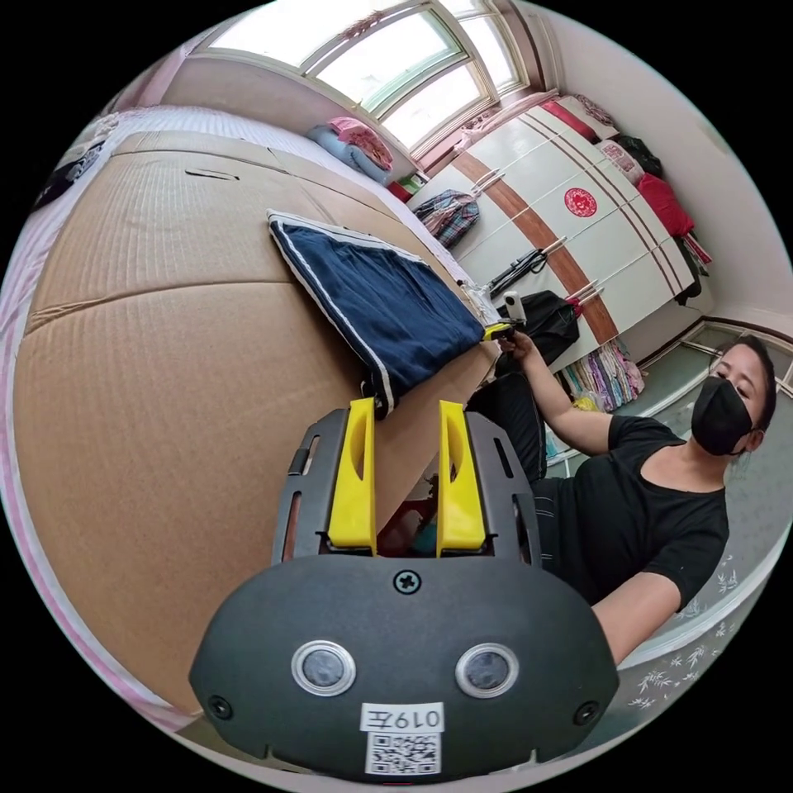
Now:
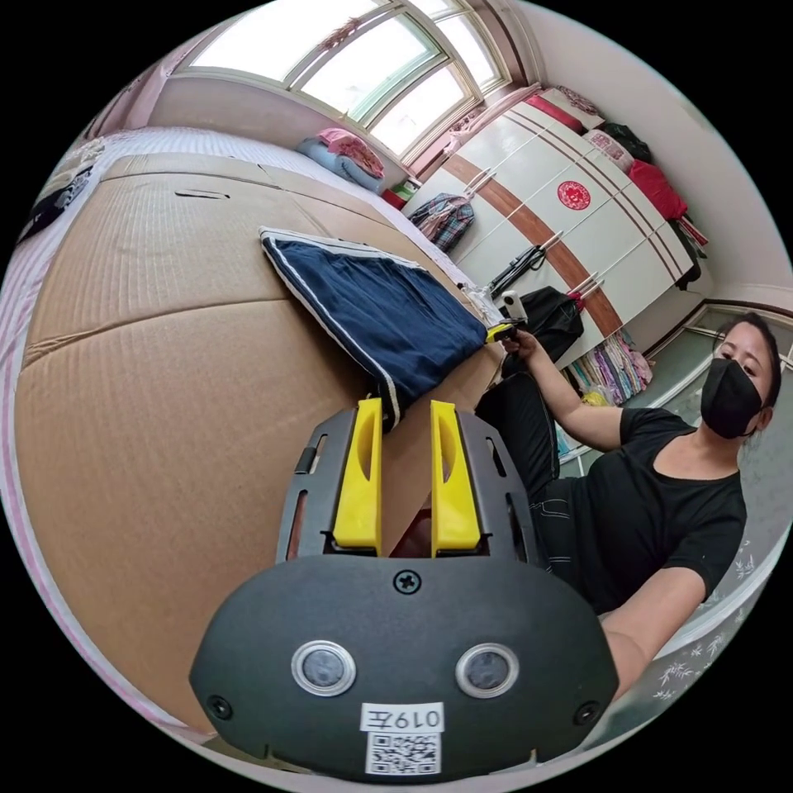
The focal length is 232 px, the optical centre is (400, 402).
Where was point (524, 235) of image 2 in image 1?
[528, 238]
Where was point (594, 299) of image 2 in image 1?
[592, 306]
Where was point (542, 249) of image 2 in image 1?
[544, 253]
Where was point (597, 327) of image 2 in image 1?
[593, 334]
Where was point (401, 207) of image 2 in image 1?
[406, 200]
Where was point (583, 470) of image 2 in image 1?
[570, 471]
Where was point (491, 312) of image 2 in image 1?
[488, 311]
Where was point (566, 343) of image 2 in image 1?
[561, 347]
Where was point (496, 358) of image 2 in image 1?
[491, 356]
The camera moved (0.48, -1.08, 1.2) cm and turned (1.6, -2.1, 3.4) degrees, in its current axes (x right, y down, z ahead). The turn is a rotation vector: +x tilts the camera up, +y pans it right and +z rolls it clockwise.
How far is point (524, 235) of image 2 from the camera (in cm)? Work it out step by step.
Match in image 1: (528, 238)
Lens distortion: too large to triangulate
Depth by eye ≈ 228.5 cm
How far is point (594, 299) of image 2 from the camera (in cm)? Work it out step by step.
Match in image 1: (592, 306)
Lens distortion: too large to triangulate
Depth by eye ≈ 211.9 cm
